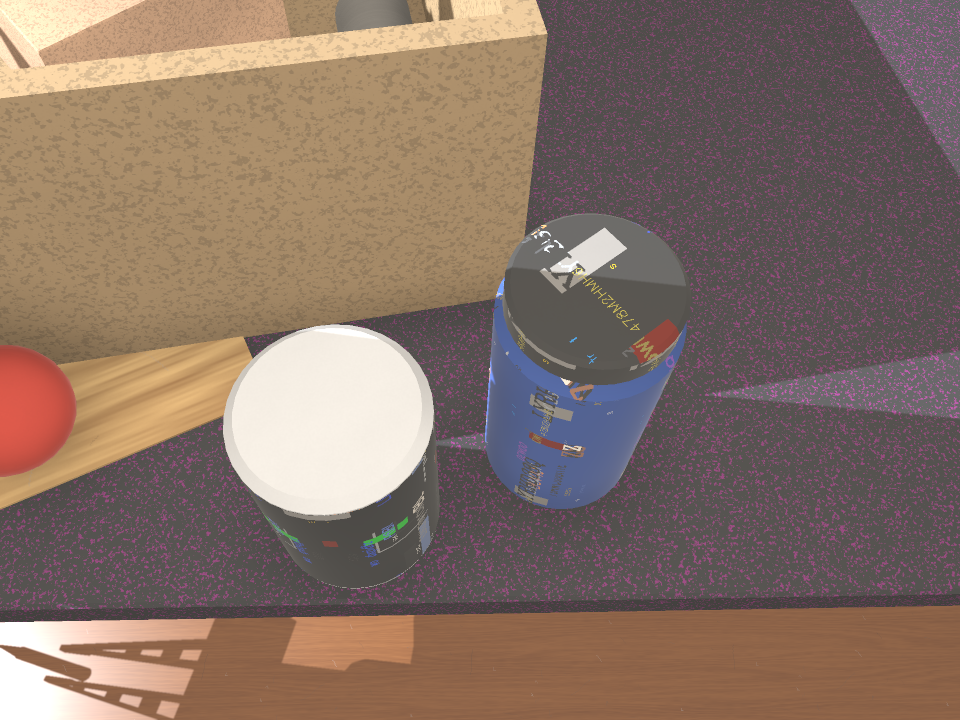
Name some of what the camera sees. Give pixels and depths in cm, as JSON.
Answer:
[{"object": "jar", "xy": [580, 355], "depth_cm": 26.7}]

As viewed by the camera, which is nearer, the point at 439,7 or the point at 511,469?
the point at 511,469

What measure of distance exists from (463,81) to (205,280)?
0.16 meters

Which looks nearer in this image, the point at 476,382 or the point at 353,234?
the point at 353,234

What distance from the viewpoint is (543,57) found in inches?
11.99

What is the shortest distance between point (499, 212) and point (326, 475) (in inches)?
6.30

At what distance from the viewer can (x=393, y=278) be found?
0.41m

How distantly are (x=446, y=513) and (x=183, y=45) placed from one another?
0.28 m

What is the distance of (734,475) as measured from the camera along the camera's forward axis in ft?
1.30

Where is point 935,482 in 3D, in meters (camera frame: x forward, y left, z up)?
(0.398, -0.220, -0.059)

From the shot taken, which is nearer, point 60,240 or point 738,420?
point 60,240

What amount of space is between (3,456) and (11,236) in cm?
9.5

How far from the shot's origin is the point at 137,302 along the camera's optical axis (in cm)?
38.5

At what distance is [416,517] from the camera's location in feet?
1.06

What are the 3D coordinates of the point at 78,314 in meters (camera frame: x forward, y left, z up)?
(0.384, 0.187, 0.021)

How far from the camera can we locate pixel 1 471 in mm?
360

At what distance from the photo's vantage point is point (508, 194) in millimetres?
369

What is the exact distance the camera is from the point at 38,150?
296 millimetres
